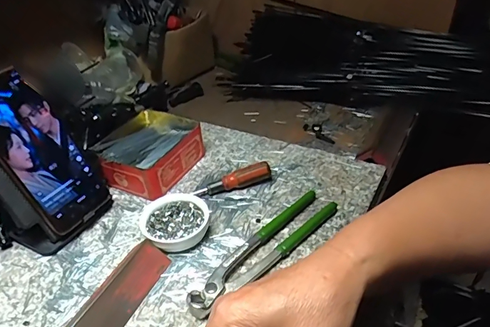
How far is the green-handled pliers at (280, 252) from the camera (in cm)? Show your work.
Opposite edges: (195, 318), (331, 202)
Physical size parallel to the image plane ≈ 18.5 cm
Size in pixels = sqrt((331 - 195)^2 + (318 - 202)^2) = 179 px
Focal length ≈ 400 px
Depth = focal length * physical size / size in pixels = 400 * 18.5 / 179 = 41.3 cm
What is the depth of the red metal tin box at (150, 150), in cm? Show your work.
Opposite edges: (110, 187), (197, 122)
Physical size parallel to the image plane ≈ 14.4 cm
Size in pixels = sqrt((197 - 110)^2 + (187 - 122)^2) = 109 px
Depth = focal length * physical size / size in pixels = 400 * 14.4 / 109 = 52.8 cm
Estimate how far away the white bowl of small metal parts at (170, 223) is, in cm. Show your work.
Opposite edges: (138, 223), (209, 223)
Physical size parallel to the image plane ≈ 7.7 cm
Size in pixels = 209 - 138 = 71 px
Depth = focal length * physical size / size in pixels = 400 * 7.7 / 71 = 43.4 cm
